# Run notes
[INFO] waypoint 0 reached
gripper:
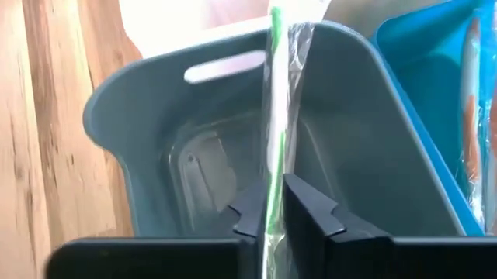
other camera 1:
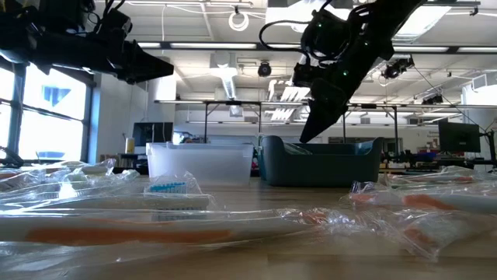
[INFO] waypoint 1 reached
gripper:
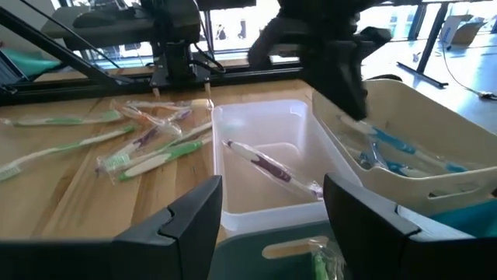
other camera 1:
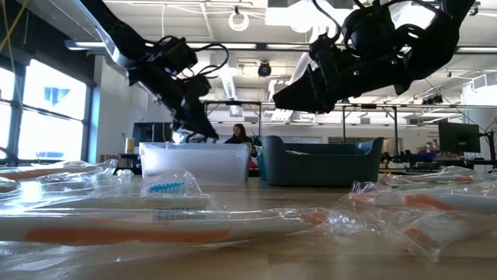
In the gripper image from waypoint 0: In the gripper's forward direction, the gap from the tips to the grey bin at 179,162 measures 66 millimetres.
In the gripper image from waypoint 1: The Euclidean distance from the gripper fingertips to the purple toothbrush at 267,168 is 190 millimetres.
